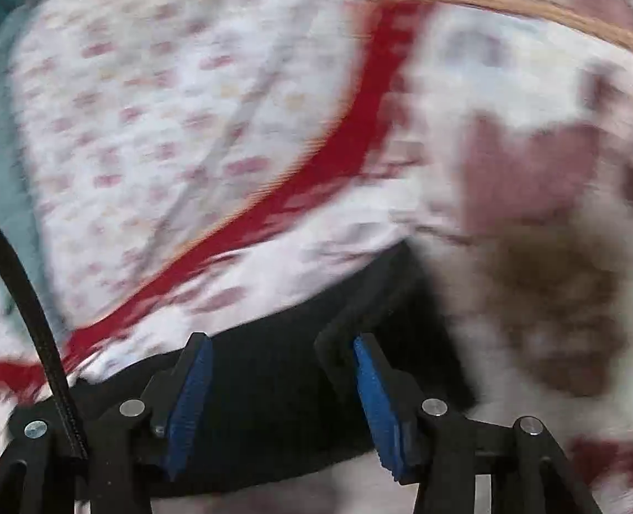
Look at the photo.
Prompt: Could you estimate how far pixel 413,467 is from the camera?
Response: 66 millimeters

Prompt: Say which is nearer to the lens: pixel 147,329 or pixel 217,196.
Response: Pixel 147,329

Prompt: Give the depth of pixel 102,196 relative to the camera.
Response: 470 millimeters

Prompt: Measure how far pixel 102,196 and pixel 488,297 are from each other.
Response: 545 millimeters

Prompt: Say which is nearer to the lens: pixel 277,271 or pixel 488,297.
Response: Pixel 488,297

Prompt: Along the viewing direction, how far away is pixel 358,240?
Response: 266 millimeters

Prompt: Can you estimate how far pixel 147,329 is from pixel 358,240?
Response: 258 millimeters

